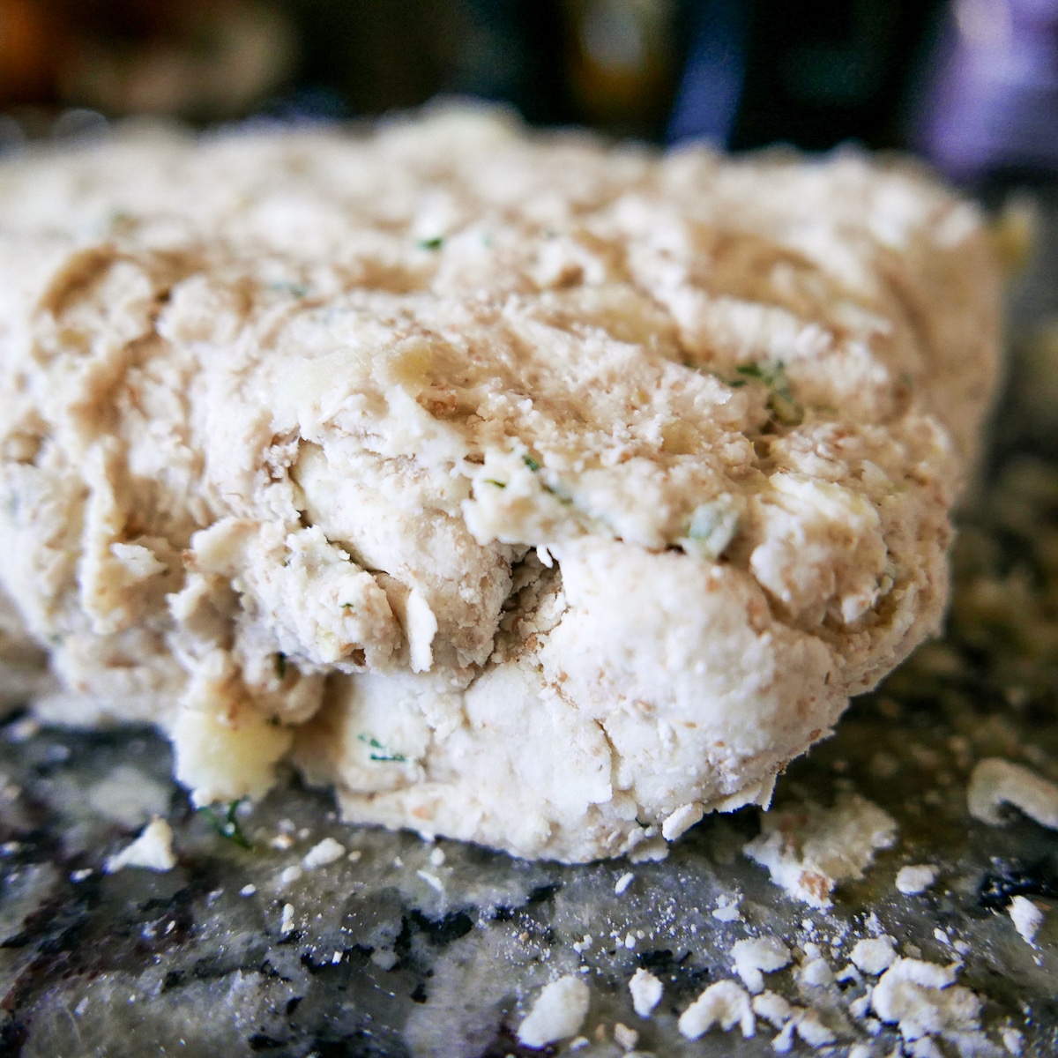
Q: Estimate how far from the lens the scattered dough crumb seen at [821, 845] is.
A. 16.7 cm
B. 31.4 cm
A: A
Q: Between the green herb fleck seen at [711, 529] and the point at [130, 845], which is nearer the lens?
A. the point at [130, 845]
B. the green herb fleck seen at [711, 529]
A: B
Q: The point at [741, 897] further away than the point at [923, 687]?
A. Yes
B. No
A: B
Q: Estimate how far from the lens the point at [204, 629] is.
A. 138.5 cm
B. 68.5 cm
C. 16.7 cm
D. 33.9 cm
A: C
